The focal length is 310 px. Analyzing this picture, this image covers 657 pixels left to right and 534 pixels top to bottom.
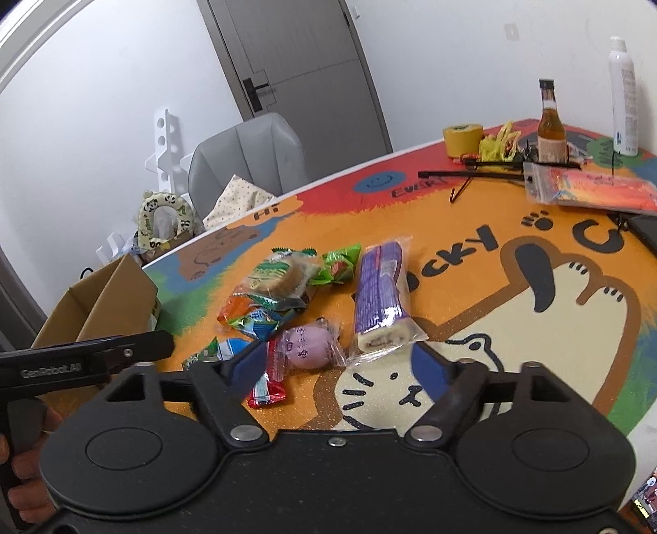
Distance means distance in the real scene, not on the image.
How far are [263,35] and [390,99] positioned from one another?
93.2 cm

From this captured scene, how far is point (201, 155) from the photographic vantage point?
1.072 meters

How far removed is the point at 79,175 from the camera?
1562mm

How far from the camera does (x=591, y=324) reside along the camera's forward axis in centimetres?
18.1

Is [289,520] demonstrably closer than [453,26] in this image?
Yes

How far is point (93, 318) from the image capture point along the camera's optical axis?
0.809 ft

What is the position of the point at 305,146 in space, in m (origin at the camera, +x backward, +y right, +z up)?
(-1.950, -0.207, 0.847)

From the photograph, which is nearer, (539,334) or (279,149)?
(539,334)

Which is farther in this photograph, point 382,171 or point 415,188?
point 382,171

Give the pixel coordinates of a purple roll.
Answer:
[380,296]

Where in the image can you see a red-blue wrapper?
[267,382]

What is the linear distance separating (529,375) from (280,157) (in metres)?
1.126

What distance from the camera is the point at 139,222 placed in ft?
5.160

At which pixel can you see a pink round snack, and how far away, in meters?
(308, 345), 0.236 meters

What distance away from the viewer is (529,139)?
0.522m

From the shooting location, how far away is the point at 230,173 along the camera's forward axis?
1.111 metres

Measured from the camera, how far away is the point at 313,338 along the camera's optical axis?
0.241 m

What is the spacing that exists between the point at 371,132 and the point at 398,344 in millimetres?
2059

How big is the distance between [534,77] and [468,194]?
0.622 meters

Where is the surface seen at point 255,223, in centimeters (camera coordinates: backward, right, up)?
(-55.6, -15.1, 8.9)
